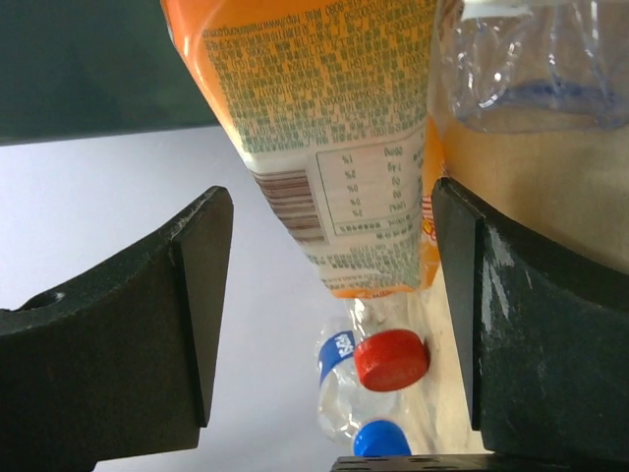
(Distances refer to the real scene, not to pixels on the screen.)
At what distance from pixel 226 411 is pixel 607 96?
544mm

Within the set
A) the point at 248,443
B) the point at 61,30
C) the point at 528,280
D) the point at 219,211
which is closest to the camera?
the point at 528,280

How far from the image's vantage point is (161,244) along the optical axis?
0.102 metres

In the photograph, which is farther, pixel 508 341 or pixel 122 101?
pixel 122 101

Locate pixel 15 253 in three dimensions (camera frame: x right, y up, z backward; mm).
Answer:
(-404, -23, -583)

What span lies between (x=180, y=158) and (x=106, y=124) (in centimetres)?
41.2

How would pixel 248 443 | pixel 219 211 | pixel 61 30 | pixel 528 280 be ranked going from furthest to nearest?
pixel 248 443 → pixel 61 30 → pixel 219 211 → pixel 528 280

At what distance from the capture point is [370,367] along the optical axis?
0.213m

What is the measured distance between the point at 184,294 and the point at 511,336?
0.247ft

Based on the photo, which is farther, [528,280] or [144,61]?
[144,61]

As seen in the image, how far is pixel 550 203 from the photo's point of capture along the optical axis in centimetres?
11.8

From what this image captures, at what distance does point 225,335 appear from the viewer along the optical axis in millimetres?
567

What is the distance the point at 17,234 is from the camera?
59.0 cm

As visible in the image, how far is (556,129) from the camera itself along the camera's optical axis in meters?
0.113

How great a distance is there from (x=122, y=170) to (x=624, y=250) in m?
0.646

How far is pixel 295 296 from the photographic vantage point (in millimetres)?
586

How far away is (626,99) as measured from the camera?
8.7cm

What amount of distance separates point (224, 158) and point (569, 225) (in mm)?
580

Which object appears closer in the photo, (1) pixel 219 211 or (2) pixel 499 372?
(2) pixel 499 372

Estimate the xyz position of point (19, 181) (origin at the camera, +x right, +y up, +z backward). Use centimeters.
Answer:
(-41.7, 7.7, -61.0)

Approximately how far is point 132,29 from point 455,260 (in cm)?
19.3

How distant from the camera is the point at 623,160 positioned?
92mm

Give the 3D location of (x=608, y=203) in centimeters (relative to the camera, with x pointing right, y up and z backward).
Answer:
(6.8, 0.8, -9.6)
